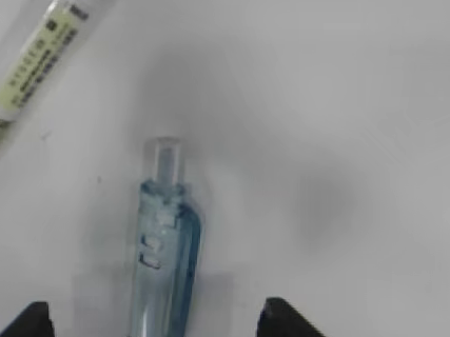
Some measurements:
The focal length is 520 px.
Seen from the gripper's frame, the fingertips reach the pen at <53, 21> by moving 0.020m to the left, 0.064m up and 0.014m forward.
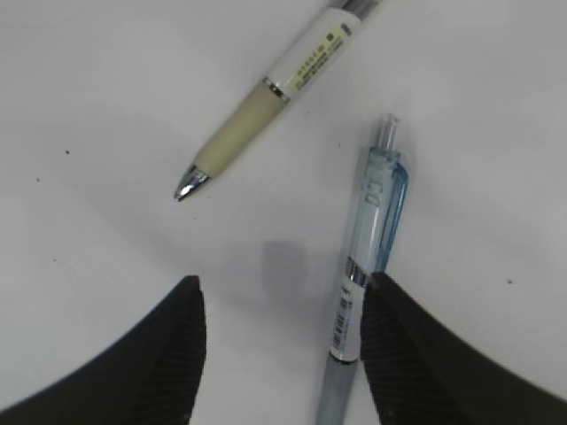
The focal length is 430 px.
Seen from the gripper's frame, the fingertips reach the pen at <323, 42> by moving 0.015m to the right, 0.060m up and 0.050m forward.
